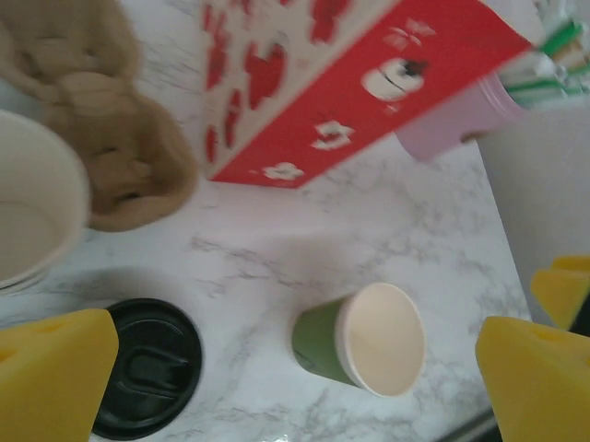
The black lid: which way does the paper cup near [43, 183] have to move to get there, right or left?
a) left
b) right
b)
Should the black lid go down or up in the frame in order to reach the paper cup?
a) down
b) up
b)
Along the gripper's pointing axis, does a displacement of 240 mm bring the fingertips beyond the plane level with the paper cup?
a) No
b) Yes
b)
